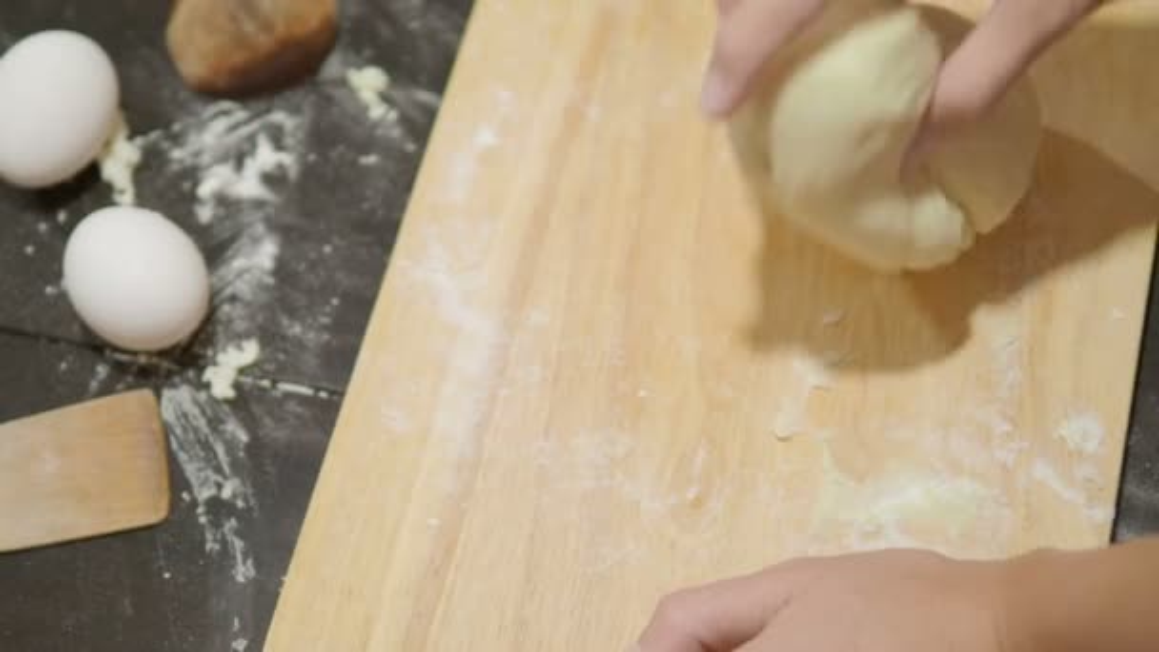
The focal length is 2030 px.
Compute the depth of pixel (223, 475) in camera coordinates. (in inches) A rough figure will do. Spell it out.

twenty-eight inches

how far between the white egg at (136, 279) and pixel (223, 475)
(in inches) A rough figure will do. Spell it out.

three inches

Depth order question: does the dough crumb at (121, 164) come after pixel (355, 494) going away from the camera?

yes

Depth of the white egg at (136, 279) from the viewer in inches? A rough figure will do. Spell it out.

twenty-seven inches

